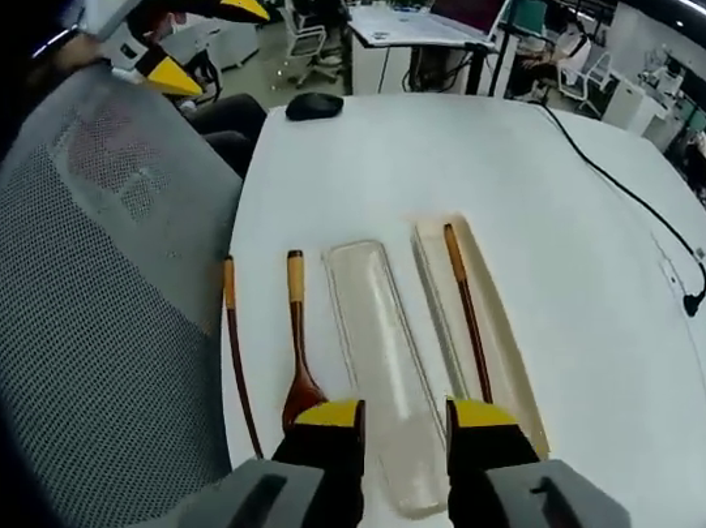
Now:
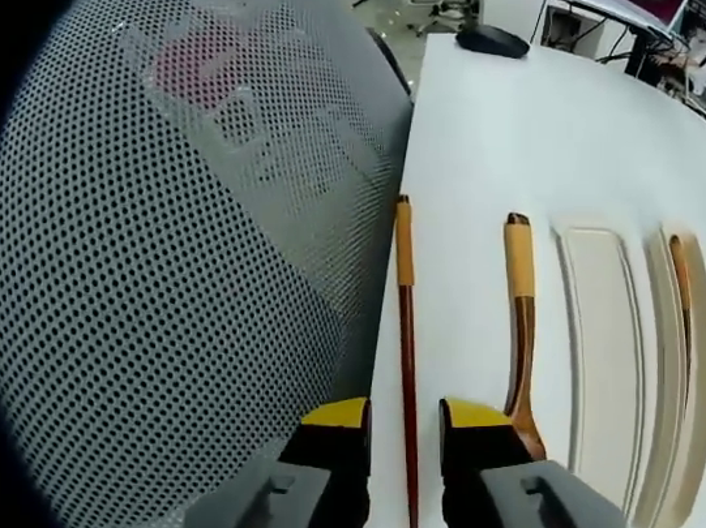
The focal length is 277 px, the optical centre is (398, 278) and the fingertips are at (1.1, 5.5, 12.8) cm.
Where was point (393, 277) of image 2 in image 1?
[224, 304]
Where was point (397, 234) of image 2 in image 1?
[225, 280]
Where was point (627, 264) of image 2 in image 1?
[387, 260]
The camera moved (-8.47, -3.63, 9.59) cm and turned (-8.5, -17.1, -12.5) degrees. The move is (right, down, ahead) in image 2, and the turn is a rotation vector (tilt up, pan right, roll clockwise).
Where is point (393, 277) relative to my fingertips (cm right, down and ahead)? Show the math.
In image 1: (224, 304)
Lens distortion: too large to triangulate
Depth ≈ 15.8 cm
Right of the camera = (x − centre x) × depth ÷ focal length = (393 − 398) × 15.8 ÷ 277 = -0.3 cm
Down from the camera = (y − centre y) × depth ÷ focal length = (277 − 278) × 15.8 ÷ 277 = -0.1 cm
From the fingertips = (right, down, depth) − fingertips = (-0.3, -0.1, 15.8) − (1.1, 5.5, 12.8) = (-1.4, -5.6, 3.0) cm
Between the fingers? no
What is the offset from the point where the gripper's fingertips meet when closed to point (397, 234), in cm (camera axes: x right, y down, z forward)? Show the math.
In image 1: (225, 280)
Lens distortion: too large to triangulate
Depth ≈ 16.6 cm
Right of the camera = (x − centre x) × depth ÷ focal length = (397 − 398) × 16.6 ÷ 277 = -0.1 cm
Down from the camera = (y − centre y) × depth ÷ focal length = (234 − 278) × 16.6 ÷ 277 = -2.6 cm
From the fingertips = (right, down, depth) − fingertips = (-0.1, -2.6, 16.6) − (1.1, 5.5, 12.8) = (-1.2, -8.1, 3.8) cm
Between the fingers? no
